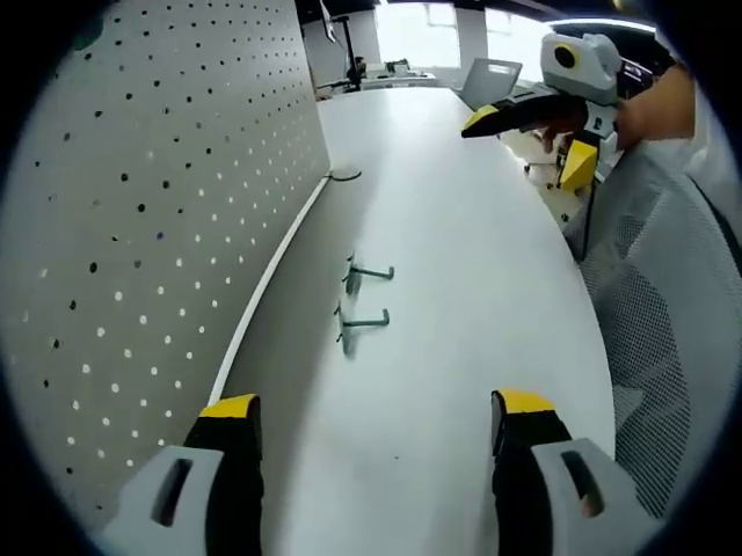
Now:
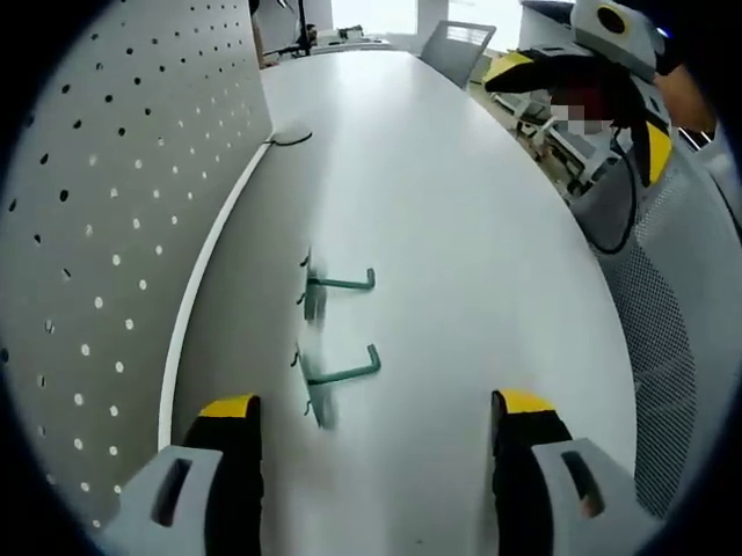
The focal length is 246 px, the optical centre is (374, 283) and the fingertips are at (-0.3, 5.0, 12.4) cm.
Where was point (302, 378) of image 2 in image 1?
[340, 320]
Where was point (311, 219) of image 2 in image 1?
[357, 233]
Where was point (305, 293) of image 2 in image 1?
[348, 276]
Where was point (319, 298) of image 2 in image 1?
[356, 282]
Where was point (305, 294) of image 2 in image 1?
[348, 277]
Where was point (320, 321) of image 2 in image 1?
[355, 296]
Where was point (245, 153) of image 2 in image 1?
[309, 185]
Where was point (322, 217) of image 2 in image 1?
[365, 233]
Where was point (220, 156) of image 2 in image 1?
[280, 179]
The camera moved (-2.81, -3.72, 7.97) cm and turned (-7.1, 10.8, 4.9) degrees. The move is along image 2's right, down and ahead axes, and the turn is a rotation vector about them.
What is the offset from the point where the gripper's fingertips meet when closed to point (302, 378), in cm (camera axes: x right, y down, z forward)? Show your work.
Same point in image 1: (340, 320)
Lens distortion: too large to triangulate
Depth: about 12.4 cm
Right of the camera: about -3.9 cm
Down from the camera: about 5.2 cm
Offset = (right, down, depth) - fingertips = (-3.9, 5.2, 12.4) - (-0.3, 5.0, 12.4) = (-3.6, 0.2, 0.0) cm
Would the fingertips close on that exact spot? maybe
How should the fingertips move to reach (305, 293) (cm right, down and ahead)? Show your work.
Same point in image 1: (348, 276)
Lens distortion: small
Corrected for the turn = (348, 276) rotated by (7.1, -10.8, -4.9) degrees = (297, 249)
Shift in y = 249 - 293 = -44 px
Pixels from centre = 249 - 283 = -34 px
Depth = (focal length * move down - pixels from centre * move ahead) / shift = (246 * (-3.72) - (-34) * 7.97) / (-44) = (-915.12 - (-270.98)) / (-44) = -644.14 / (-44) = 14.6 cm
Right of the camera = (x - centre x) * depth / focal length = (305 - 374) * 14.6 / 246 = -4.1 cm
Down from the camera = (y - centre y) * depth / focal length = (293 - 283) * 14.6 / 246 = 0.6 cm
Offset = (right, down, depth) - fingertips = (-4.1, 0.6, 14.6) - (-0.3, 5.0, 12.4) = (-3.8, -4.4, 2.2) cm
Would the fingertips close on that exact spot? no
